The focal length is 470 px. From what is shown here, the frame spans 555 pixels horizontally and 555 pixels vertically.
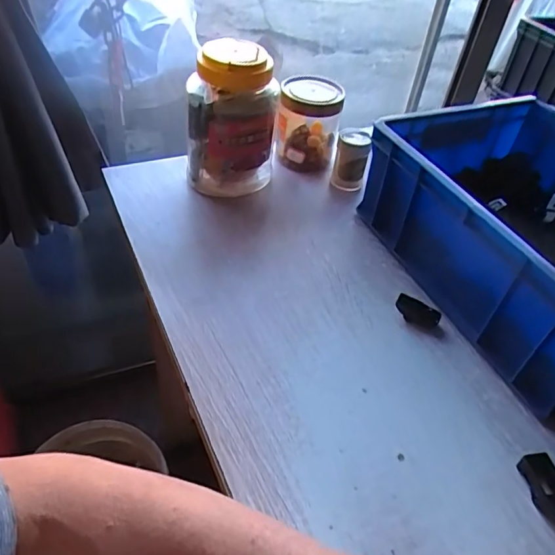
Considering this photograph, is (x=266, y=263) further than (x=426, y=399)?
Yes

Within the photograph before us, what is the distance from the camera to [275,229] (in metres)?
0.591

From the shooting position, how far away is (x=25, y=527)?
24.9 cm

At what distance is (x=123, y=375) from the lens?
3.921 ft

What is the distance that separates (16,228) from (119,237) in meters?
0.459

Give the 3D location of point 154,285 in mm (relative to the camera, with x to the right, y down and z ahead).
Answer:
(-132, 8, 504)

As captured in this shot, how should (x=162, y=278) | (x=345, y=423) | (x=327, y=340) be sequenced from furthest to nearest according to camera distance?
(x=162, y=278) → (x=327, y=340) → (x=345, y=423)

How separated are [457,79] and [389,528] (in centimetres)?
90.3

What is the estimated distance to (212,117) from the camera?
1.772 ft

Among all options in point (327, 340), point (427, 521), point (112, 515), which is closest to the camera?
point (112, 515)

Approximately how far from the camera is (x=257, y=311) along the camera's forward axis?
19.11 inches

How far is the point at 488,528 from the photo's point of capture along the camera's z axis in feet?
1.161

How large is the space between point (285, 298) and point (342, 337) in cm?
7.4

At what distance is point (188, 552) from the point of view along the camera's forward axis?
0.266 m

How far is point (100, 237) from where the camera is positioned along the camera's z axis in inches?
44.46

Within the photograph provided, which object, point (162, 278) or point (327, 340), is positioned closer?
point (327, 340)

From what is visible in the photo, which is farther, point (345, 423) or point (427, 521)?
point (345, 423)

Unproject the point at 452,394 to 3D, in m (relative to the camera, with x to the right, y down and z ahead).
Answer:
(0.163, 0.109, 0.436)

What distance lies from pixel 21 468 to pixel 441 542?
0.290 meters

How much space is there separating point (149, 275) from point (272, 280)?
13.5cm

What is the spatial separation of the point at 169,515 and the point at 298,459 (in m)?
0.136

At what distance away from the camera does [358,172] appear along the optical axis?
2.104 ft

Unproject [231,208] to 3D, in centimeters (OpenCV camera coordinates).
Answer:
(-6.0, -9.0, 61.4)
